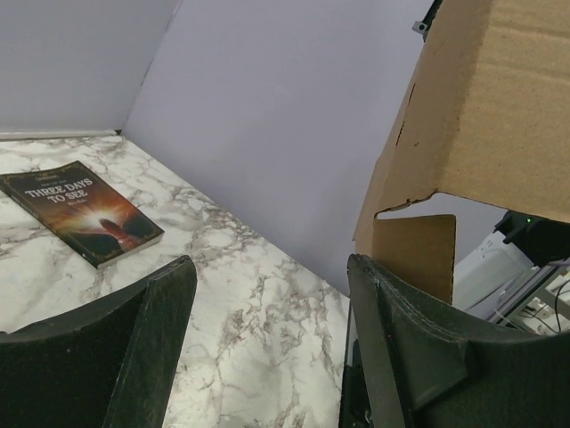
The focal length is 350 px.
the spot at (342,111) depth beyond the spot at (63,16) - 8.2 in
greater camera distance (the spot at (329,382), the spot at (286,209)) - the spot at (286,209)
Euclidean distance the spot at (105,316) to the spot at (342,111) - 30.8 in
d(the spot at (242,231), the spot at (286,209)) - 5.1 in
the spot at (242,231) distance from lens - 32.7 in
camera-nearest of the spot at (279,275) and the spot at (105,316) - the spot at (105,316)
Euclidean distance the spot at (329,382) to the spot at (279,275) - 10.0 in
